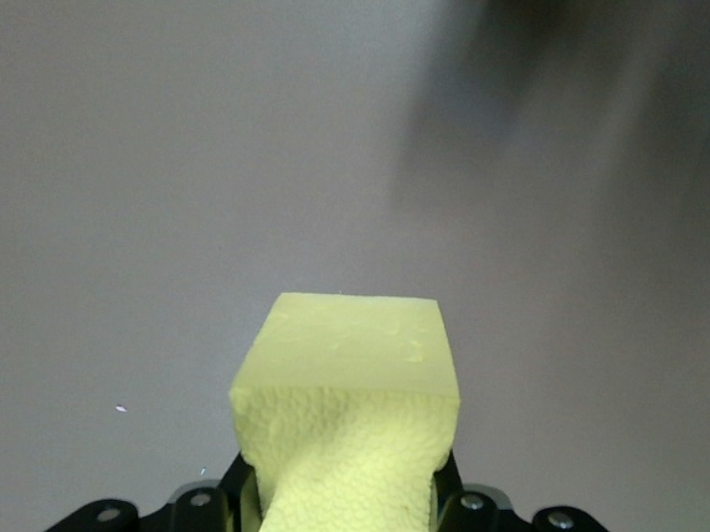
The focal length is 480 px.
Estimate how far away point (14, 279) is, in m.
0.387
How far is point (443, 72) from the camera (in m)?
0.339
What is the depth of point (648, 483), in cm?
43.6
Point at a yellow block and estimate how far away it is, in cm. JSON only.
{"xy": [345, 399], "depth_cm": 12.8}
